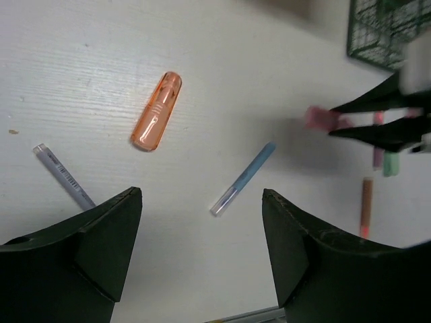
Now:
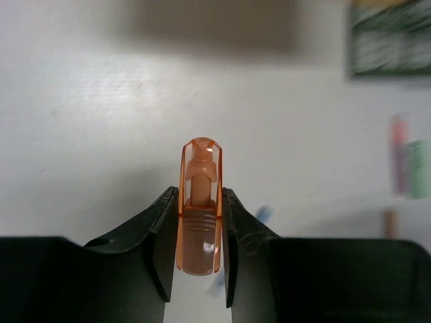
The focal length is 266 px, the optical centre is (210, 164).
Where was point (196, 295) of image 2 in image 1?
[201, 211]
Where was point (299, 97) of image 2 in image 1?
[308, 57]
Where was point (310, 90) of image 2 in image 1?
[317, 54]
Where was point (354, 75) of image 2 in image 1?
[350, 55]
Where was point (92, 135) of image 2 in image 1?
[139, 29]
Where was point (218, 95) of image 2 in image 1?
[246, 32]
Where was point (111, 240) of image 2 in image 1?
on the gripper
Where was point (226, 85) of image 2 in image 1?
[254, 26]
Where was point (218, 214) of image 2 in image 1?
moved
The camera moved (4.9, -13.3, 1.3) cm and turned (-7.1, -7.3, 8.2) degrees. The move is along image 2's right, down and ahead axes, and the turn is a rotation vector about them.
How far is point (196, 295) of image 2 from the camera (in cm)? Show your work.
Same point in image 1: (201, 211)
Lens distortion: small
Corrected for the turn = (201, 211) rotated by (7.1, 7.3, -8.2) degrees = (239, 176)
Shift in y = 176 - 295 = -119 px
Pixels from centre = 176 - 164 = 12 px
Depth = (focal length × move down - pixels from centre × move ahead) / shift = (266 × (-13.3) - 12 × 1.3) / (-119) = (-3537.8 - 15.6) / (-119) = -3553.4 / (-119) = 29.9 cm
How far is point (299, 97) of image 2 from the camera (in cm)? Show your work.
Same point in image 1: (308, 57)
Lens distortion: small
Corrected for the turn = (308, 57) rotated by (7.1, 7.3, -8.2) degrees = (335, -9)
Shift in y = -9 - 97 = -106 px
Pixels from centre = -9 - 164 = -173 px
Depth = (focal length × move down - pixels from centre × move ahead) / shift = (266 × (-13.3) - (-173) × 1.3) / (-106) = (-3537.8 - (-224.9)) / (-106) = -3312.9 / (-106) = 31.3 cm
